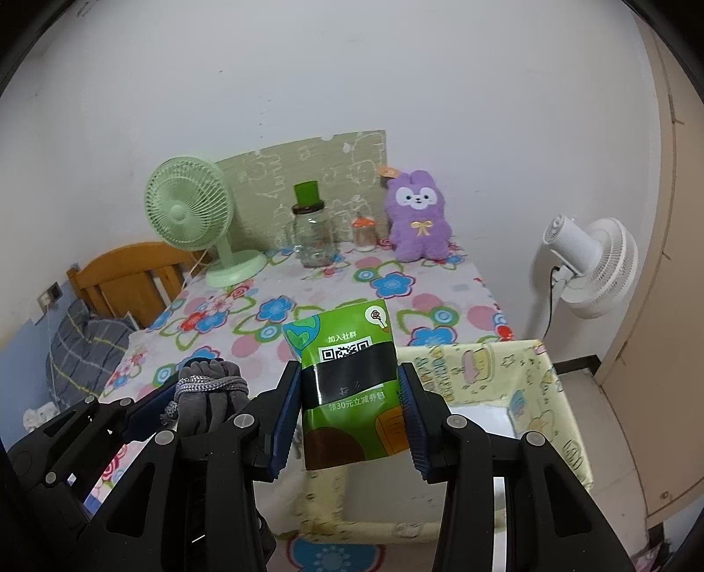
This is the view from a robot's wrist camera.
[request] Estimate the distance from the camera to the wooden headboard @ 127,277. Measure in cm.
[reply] 78.6 centimeters.
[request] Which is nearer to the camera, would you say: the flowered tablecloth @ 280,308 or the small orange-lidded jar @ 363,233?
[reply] The flowered tablecloth.
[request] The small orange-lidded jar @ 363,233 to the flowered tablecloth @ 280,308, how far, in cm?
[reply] 26.5 centimeters.
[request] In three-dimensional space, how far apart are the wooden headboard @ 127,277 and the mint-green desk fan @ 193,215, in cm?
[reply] 64.4 centimeters.
